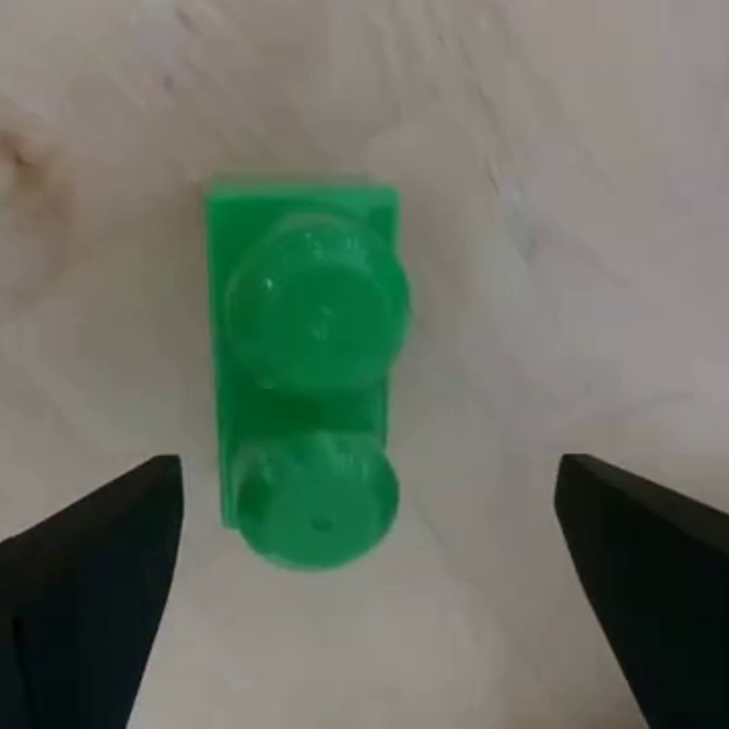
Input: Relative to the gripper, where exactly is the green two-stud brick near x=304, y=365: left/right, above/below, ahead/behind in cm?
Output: 1.1 cm to the left / 2.3 cm up / 0.7 cm back.
